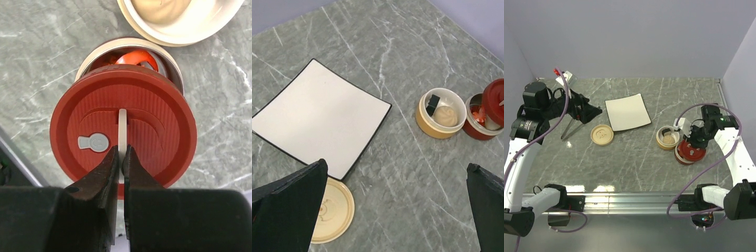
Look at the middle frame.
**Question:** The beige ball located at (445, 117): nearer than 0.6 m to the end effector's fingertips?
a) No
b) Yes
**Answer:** b) Yes

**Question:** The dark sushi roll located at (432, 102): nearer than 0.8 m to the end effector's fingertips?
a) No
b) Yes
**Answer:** b) Yes

